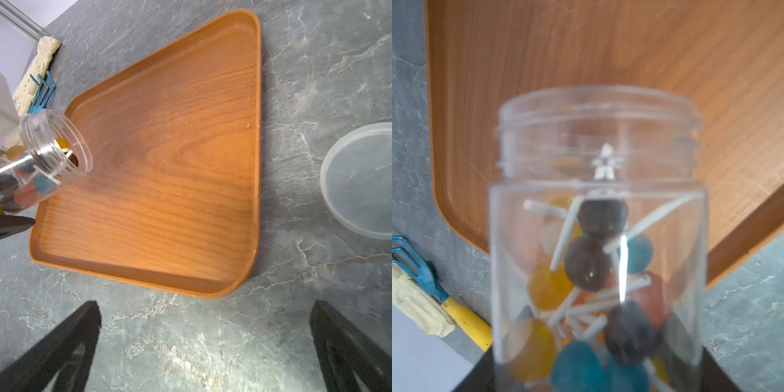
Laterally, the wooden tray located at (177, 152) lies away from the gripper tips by 2.6 centimetres left.
